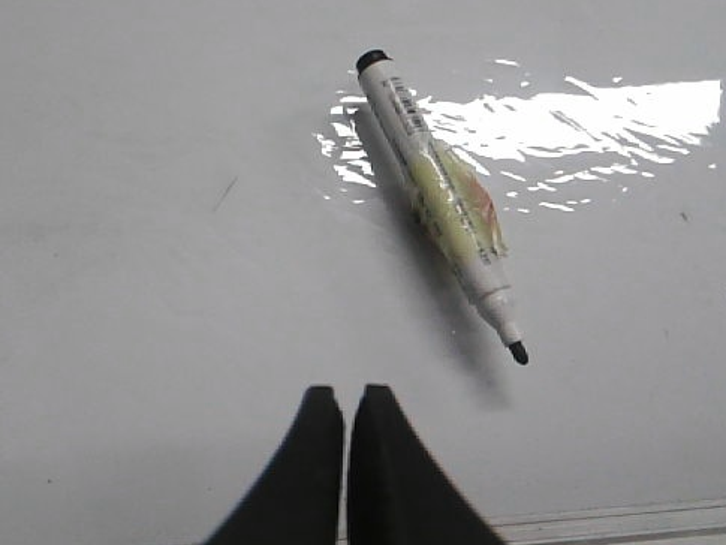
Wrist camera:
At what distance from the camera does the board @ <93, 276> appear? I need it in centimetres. 27.5 centimetres
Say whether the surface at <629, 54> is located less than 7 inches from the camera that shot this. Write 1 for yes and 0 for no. 0
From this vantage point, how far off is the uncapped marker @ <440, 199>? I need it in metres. 0.265 metres
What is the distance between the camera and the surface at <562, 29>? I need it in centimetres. 32.2 centimetres
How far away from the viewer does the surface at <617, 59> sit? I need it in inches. 12.5 inches
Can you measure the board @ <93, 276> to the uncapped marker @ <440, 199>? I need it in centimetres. 13.2 centimetres
